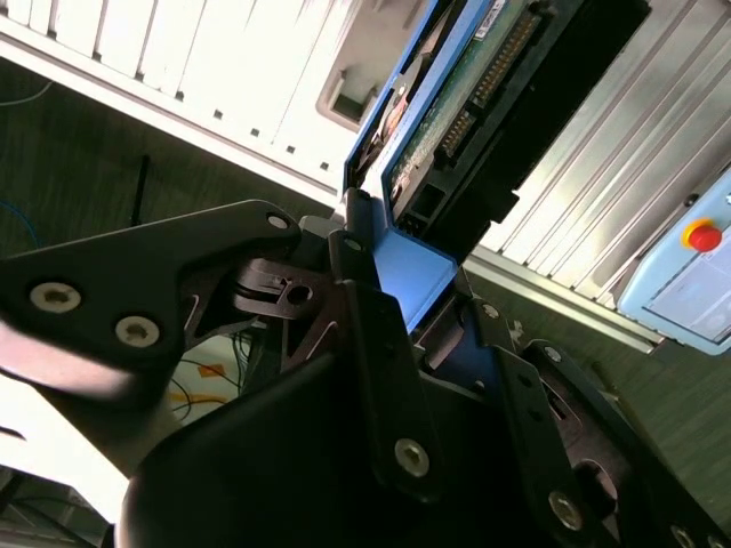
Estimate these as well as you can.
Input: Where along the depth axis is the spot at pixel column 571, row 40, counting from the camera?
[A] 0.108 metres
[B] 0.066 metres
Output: A
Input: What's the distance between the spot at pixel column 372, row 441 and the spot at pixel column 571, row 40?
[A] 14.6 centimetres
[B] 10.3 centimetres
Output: B
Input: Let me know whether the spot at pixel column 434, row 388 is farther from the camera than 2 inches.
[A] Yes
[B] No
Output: A
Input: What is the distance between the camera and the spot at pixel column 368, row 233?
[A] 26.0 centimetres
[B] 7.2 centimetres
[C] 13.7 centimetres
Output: C
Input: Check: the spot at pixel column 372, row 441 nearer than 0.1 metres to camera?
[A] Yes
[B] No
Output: A
